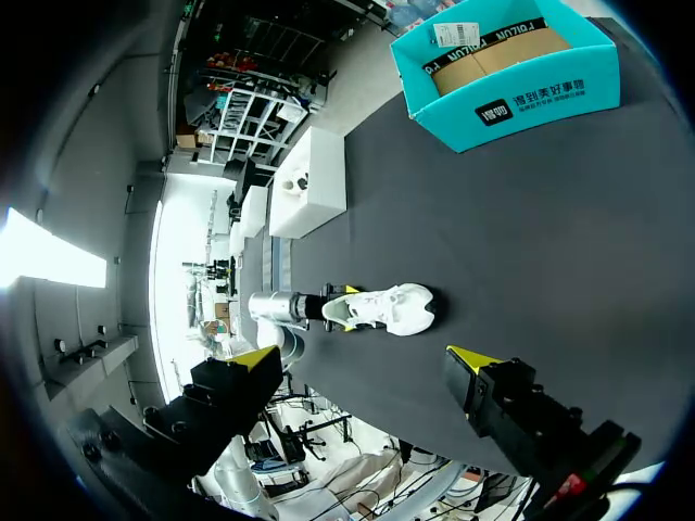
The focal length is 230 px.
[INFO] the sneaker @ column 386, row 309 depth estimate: 44.0 centimetres
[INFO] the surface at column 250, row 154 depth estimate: 377.6 centimetres
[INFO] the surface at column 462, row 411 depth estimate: 36.8 centimetres
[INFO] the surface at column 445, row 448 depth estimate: 37.7 centimetres
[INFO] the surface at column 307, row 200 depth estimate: 61.6 centimetres
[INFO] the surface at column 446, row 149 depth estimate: 42.7 centimetres
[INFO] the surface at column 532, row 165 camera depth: 28.6 centimetres
